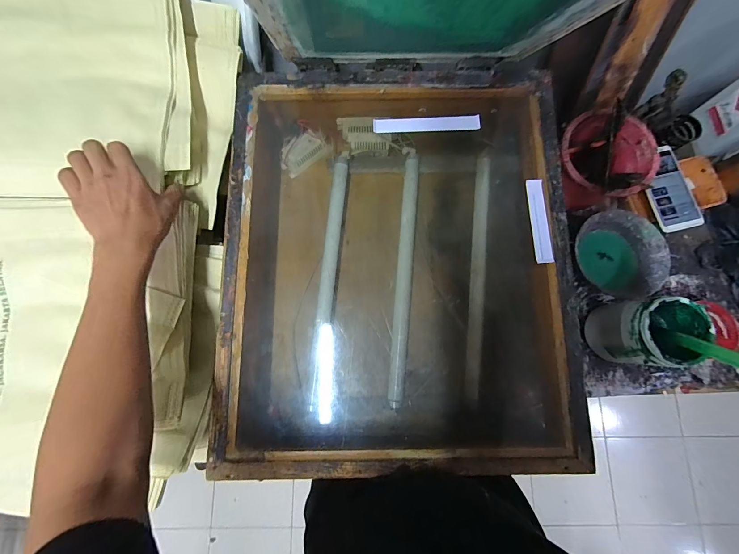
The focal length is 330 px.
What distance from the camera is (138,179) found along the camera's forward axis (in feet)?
1.265

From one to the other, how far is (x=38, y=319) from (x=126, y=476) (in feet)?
0.901

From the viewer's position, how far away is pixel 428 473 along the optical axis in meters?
0.418

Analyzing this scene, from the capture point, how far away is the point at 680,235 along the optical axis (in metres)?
0.639

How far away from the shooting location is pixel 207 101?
0.529 meters

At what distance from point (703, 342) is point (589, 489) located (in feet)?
3.615

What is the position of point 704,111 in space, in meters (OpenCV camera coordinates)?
(0.656, -0.325, 0.648)

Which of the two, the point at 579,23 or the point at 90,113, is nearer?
the point at 579,23

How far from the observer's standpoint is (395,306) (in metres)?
0.559

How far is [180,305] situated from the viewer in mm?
443

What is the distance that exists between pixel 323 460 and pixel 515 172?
576mm

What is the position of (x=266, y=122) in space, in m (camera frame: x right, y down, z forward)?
(-0.187, -0.281, 0.599)

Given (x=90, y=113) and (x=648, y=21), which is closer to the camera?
(x=90, y=113)

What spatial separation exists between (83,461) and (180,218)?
297 millimetres

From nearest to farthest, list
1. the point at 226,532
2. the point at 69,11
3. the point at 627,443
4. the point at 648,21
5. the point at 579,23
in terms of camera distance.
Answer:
the point at 579,23 < the point at 69,11 < the point at 648,21 < the point at 226,532 < the point at 627,443

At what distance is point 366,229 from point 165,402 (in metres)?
0.407

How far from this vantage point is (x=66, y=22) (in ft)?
1.454

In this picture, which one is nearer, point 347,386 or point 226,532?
point 347,386

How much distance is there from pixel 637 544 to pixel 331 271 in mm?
1550

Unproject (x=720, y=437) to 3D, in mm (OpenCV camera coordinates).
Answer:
(1211, 554, 1142)

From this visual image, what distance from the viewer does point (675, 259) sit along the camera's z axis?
63.3 centimetres

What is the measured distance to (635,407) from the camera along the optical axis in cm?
135.2

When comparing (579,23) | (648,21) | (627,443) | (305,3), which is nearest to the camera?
(305,3)
